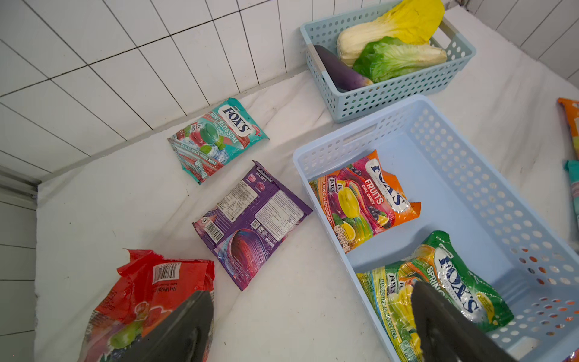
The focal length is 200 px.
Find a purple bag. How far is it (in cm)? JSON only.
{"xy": [246, 227], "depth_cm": 32.4}
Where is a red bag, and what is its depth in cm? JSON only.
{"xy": [157, 282], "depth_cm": 27.3}
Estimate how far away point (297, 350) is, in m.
0.280
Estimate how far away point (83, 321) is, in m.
0.301
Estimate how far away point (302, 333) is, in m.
0.288
